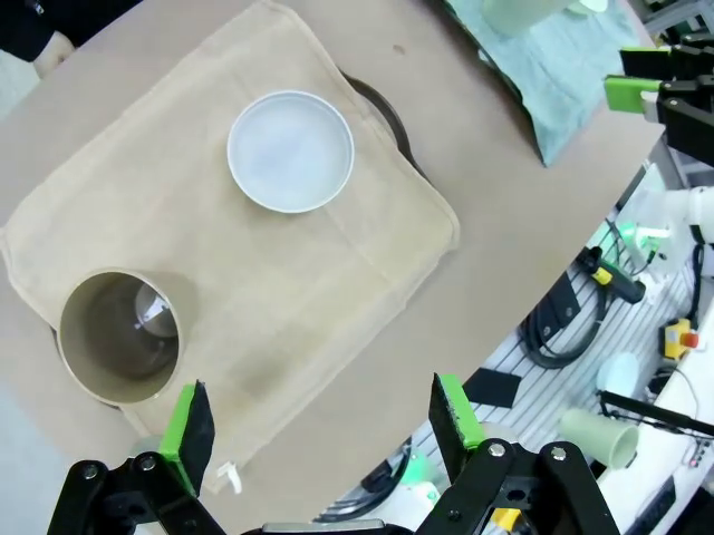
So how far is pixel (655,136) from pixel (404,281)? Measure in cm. It's about 58 centimetres.
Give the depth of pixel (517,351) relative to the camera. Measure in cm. I'd say 65 centimetres.
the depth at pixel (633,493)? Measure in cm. Depth: 70 centimetres.
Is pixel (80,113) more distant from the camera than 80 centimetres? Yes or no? no
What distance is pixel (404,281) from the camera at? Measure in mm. Pixel (404,281) sits about 425 millimetres away.
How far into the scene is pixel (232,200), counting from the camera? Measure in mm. Roughly 384 millimetres from the viewpoint.
